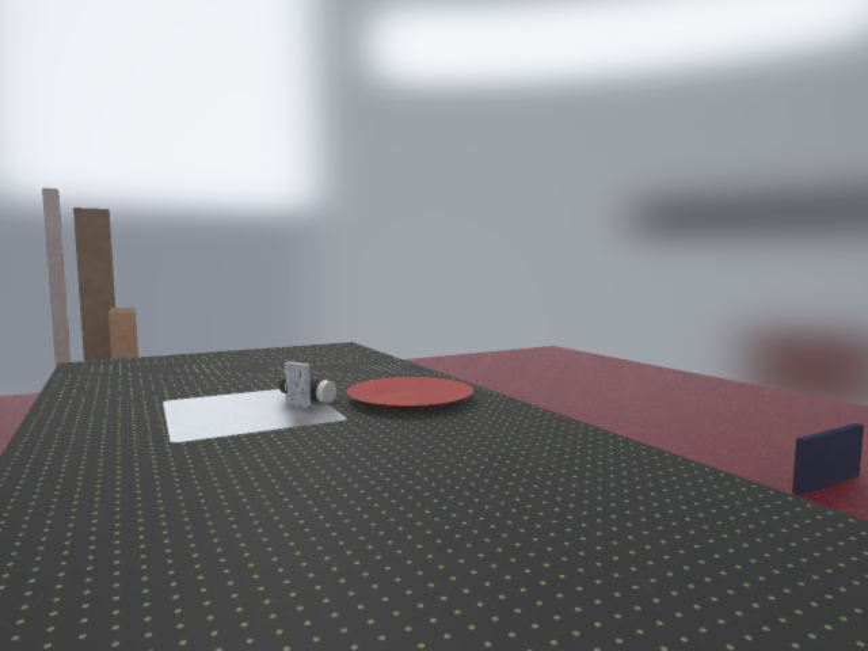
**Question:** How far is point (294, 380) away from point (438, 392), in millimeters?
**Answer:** 296

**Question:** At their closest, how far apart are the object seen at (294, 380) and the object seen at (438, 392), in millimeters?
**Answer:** 70

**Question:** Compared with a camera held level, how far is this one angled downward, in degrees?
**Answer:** 6

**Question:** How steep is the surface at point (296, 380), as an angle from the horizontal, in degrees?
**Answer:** 90

